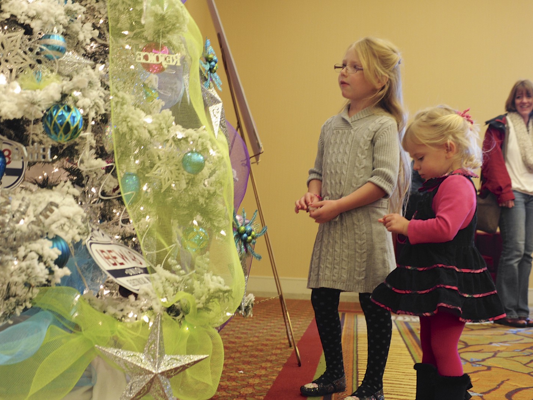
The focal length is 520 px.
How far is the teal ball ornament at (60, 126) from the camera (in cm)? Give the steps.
Edges: (42, 123), (82, 123)
Actual span ≈ 8.8 cm
Span in pixels = 82 - 42 = 40 px
Depth = focal length * actual span / span in pixels = 520 * 8.8 / 40 = 114.4 cm
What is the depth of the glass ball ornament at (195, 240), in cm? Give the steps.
Edges: (183, 237), (208, 237)
Actual span ≈ 5.9 cm
Span in pixels = 208 - 183 = 25 px
Depth = focal length * actual span / span in pixels = 520 * 5.9 / 25 = 122.7 cm
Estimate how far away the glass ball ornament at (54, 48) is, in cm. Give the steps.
Edges: (39, 47), (66, 47)
Actual span ≈ 6.3 cm
Span in pixels = 66 - 39 = 27 px
Depth = focal length * actual span / span in pixels = 520 * 6.3 / 27 = 121.3 cm
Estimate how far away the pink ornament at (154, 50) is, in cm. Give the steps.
Edges: (155, 42), (155, 74)
Actual span ≈ 7.4 cm
Span in pixels = 74 - 42 = 32 px
Depth = focal length * actual span / span in pixels = 520 * 7.4 / 32 = 120.2 cm
